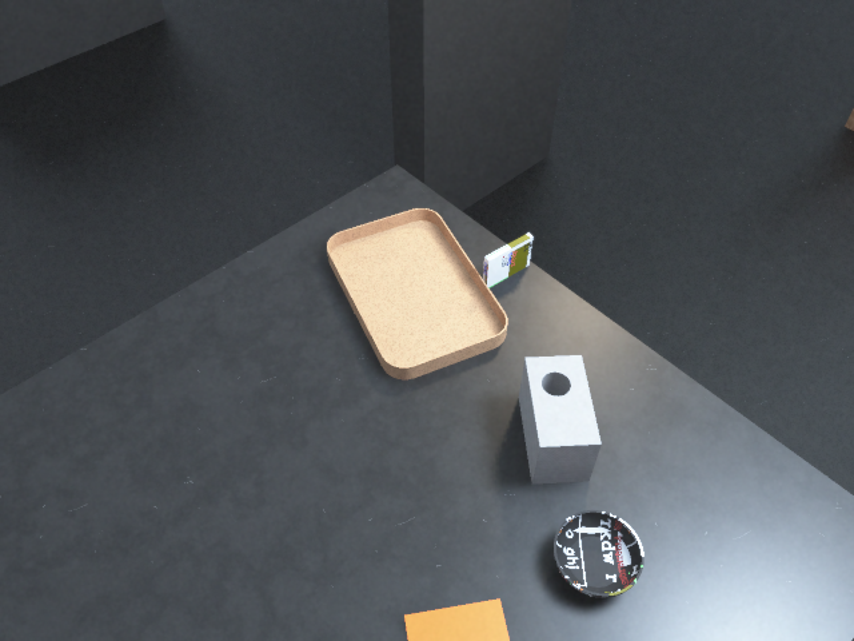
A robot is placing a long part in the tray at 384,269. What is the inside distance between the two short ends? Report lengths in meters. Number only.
0.231
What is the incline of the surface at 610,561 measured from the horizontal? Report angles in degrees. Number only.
0
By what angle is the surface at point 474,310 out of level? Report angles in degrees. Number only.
0
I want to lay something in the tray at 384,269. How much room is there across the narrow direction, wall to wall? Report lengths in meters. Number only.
0.152
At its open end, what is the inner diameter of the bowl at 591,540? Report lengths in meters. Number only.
0.079
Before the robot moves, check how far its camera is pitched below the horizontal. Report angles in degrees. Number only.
51
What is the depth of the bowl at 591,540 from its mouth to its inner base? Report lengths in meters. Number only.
0.023
